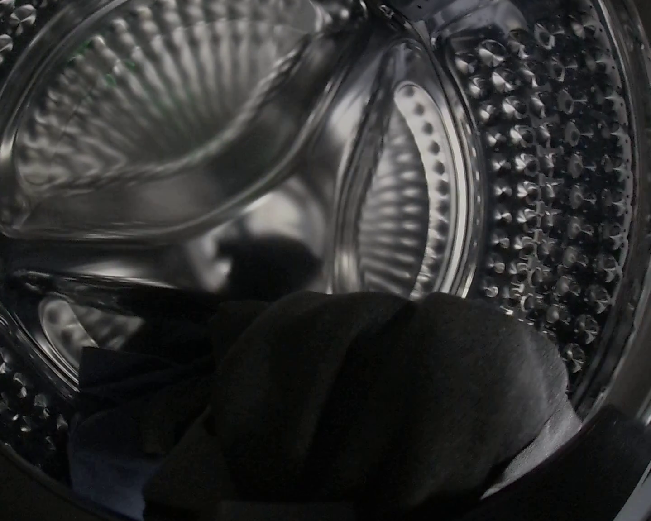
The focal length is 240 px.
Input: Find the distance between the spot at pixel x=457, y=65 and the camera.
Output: 18.3 cm.
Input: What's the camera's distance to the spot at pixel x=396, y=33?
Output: 16.0 cm.
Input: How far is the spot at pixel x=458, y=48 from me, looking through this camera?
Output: 17.0 cm.
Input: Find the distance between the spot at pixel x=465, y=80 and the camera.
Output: 19.0 cm.
